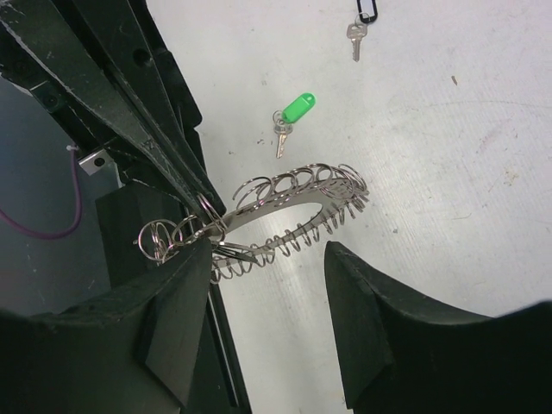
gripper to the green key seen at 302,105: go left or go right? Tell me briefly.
Right, no doubt.
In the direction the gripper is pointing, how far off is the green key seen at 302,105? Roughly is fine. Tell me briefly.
The green key seen at 302,105 is 29 cm ahead.
